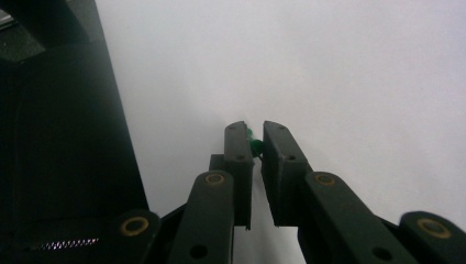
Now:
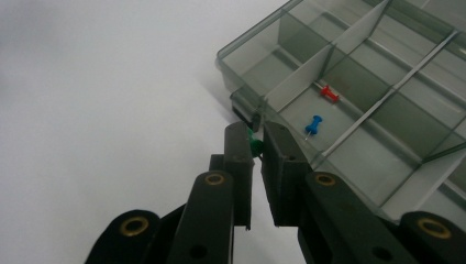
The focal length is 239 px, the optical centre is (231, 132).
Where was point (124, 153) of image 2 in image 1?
[362, 11]
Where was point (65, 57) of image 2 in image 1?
out of view
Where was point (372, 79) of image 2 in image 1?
out of view
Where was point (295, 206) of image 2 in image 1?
on the gripper
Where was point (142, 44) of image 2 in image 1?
out of view
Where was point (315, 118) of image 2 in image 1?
out of view
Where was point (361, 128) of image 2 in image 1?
out of view
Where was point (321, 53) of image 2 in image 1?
out of view
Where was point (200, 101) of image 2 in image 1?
out of view
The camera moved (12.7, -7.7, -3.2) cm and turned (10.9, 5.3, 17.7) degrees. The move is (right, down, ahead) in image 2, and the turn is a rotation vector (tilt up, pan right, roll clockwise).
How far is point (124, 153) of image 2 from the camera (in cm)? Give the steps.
In image 1: (362, 11)
Lens distortion: small
Corrected for the turn = (362, 11) rotated by (-10.9, -5.3, -17.7) degrees = (295, 40)
Disparity in x = 295 - 124 = 171 px
Pixels from centre = 295 - 231 = 64 px
Depth = (focal length · move right - pixels from centre · move ahead) / disparity = (239 · 12.7 - 64 · (-3.2)) / 171 = (3035.3 - (-204.8)) / 171 = 3240.1 / 171 = 18.9 cm
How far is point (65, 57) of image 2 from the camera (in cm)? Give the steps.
In image 1: out of view, so can't triangulate
Estimated depth ≈ 23.1 cm
